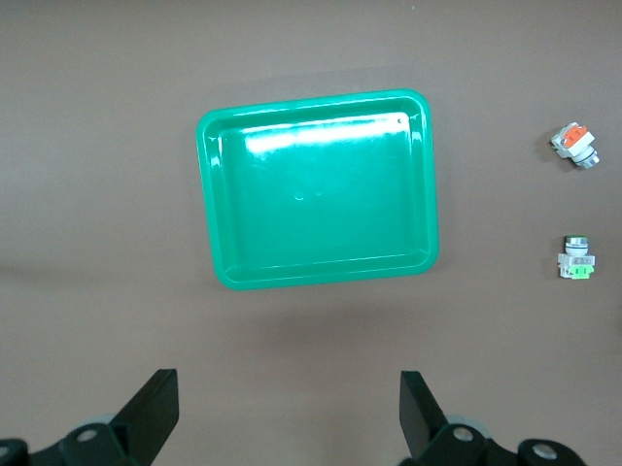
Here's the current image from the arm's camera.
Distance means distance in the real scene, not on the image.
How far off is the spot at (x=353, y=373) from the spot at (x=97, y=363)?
42.2 cm

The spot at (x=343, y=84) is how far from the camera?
54.7 cm

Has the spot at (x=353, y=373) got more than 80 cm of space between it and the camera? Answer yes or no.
no

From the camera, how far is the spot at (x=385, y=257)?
57.6 cm

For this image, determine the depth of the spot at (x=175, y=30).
54.3 cm

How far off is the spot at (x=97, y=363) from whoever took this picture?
61.8 cm

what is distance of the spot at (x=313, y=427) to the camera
62.2 cm

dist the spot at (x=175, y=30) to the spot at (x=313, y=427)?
65.4 cm

